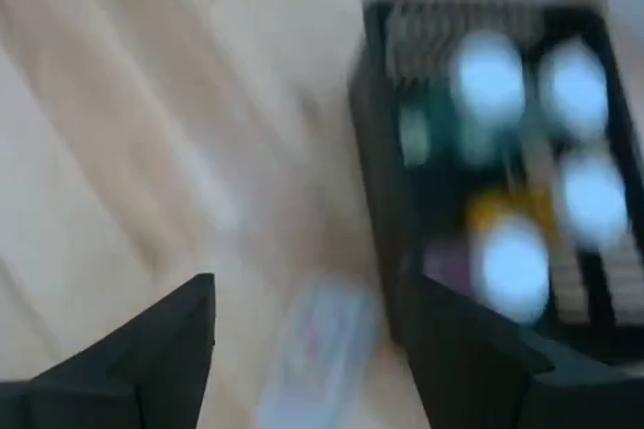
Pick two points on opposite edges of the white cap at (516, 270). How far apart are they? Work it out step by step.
Physical size ≈ 2.6 cm
Endpoints: (473, 270), (548, 270)
Size in pixels = 548 - 473 = 75 px
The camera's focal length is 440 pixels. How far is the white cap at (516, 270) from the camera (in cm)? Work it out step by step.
Distance = focal length * physical size / size in pixels = 440 * 2.6 / 75 = 15.3 cm
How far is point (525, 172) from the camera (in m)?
0.170
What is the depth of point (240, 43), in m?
0.210
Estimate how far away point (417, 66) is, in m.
0.185
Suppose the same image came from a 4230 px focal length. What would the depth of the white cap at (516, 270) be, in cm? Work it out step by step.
Distance = focal length * physical size / size in pixels = 4230 * 2.6 / 75 = 146.6 cm
